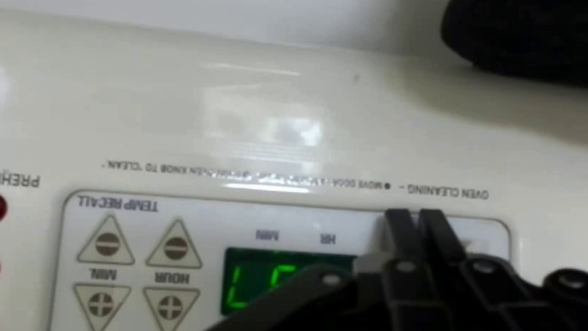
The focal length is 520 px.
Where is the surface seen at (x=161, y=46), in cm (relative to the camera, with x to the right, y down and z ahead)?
(-4.3, -3.9, 17.4)

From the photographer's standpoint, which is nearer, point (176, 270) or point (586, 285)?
point (586, 285)

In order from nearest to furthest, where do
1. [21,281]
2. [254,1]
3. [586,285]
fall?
[586,285]
[21,281]
[254,1]

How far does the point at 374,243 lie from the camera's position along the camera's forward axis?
17.2 cm

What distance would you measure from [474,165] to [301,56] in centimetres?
7.0

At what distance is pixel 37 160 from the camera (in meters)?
0.16

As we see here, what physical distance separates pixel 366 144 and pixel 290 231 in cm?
3.9

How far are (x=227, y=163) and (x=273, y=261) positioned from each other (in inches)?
1.37

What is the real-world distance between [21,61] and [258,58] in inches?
2.87

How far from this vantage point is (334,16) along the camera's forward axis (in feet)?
0.86

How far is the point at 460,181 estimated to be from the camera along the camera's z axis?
0.18 m

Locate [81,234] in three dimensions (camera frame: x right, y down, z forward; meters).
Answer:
(-0.064, 0.021, 0.161)

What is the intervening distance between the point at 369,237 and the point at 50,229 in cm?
9.9

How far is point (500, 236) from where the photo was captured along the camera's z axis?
0.577 ft

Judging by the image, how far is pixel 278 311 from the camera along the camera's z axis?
10.7cm

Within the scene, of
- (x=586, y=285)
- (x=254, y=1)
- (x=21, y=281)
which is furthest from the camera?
(x=254, y=1)

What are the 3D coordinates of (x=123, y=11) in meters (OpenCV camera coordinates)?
(-0.079, -0.071, 0.251)

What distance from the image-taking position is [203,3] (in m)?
0.26

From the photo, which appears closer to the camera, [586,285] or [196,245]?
[586,285]

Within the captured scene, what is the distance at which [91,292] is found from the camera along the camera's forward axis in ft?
0.52

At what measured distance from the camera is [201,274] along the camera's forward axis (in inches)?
6.43

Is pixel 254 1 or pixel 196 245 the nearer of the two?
pixel 196 245

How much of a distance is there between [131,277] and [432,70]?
0.397 feet
